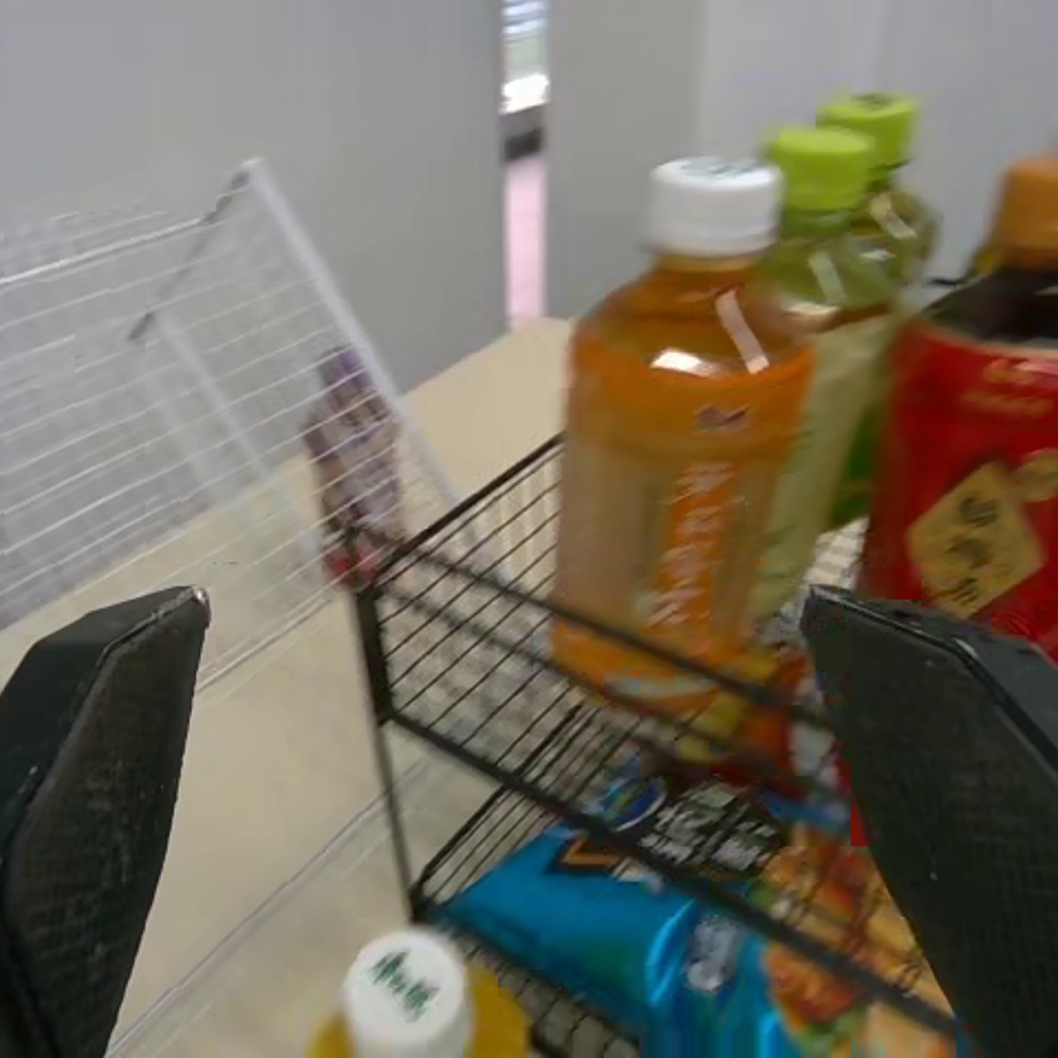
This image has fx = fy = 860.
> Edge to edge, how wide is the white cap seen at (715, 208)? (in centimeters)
Approximately 2.9 centimeters
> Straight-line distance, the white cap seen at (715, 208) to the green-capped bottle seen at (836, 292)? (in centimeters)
Approximately 6.8 centimeters
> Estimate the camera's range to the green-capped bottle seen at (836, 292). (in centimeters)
Approximately 23.7 centimeters
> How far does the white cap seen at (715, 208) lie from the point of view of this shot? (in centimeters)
Approximately 19.0 centimeters
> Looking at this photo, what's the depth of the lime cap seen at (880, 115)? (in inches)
Approximately 10.3 inches
